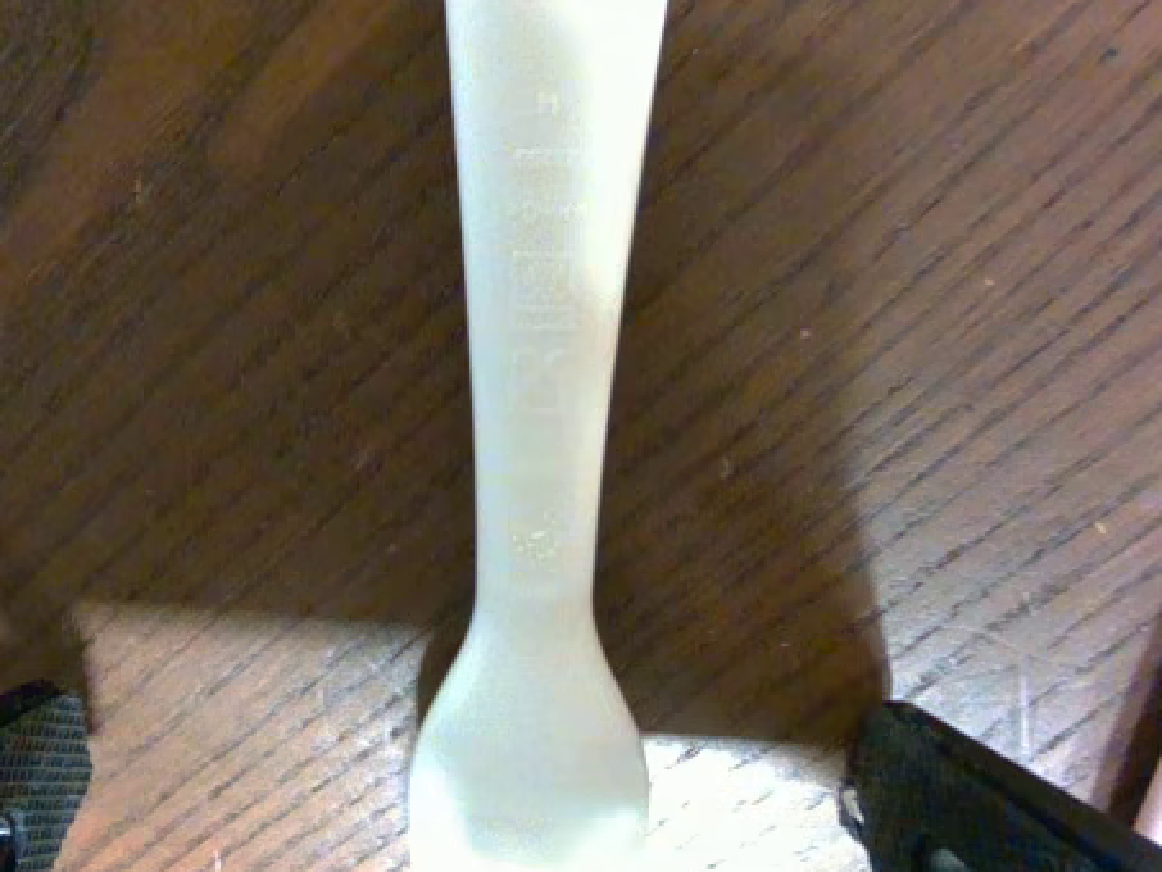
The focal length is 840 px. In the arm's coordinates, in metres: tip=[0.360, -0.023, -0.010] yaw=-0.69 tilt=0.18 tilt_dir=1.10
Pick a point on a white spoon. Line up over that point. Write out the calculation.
White spoon: pixel (532, 775)
Spot straight below the gripper: (462, 760)
Offset right in the picture ≈ 0.007 m
Offset up in the picture ≈ 0.004 m
Picture right, in the arm's axes = (cos(yaw), sin(yaw)) = (cos(-0.69), sin(-0.69)) = (0.771, -0.637)
Picture up, in the arm's axes = (-sin(yaw), cos(yaw)) = (0.637, 0.771)
Move = offset right · picture right + offset up · picture up = 0.007 · (0.771, -0.637) + 0.004 · (0.637, 0.771) = (0.008, -0.001) m
New position = tip + move = (0.360, -0.023) + (0.008, -0.001) = (0.368, -0.024) m
Distance to move = √(0.008² + (-0.001)²) = 0.008 m
Lined up already (within 0.02 m)? 0.008 < 0.02, so yes
